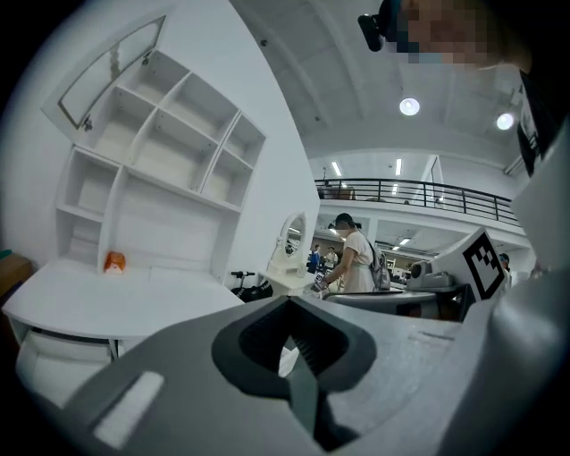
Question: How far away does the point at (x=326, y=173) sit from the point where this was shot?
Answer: 566.4 cm

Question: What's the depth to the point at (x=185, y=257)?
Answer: 78.5 cm

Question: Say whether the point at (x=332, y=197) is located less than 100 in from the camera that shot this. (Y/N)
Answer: N

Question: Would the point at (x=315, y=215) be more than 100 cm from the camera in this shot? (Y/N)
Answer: Y

